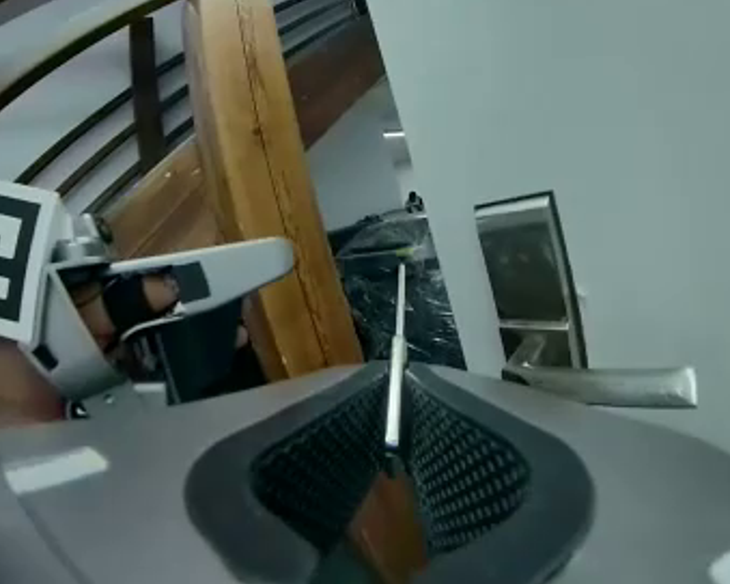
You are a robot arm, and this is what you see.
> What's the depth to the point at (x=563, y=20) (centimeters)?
14.2 cm.
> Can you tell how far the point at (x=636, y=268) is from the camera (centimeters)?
18.0 cm.
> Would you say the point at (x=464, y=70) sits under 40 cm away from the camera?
Yep.
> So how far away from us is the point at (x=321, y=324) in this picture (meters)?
0.588 m.
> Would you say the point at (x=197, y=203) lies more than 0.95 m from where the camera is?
Nope.
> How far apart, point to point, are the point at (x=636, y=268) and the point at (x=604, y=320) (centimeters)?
5.0 cm.
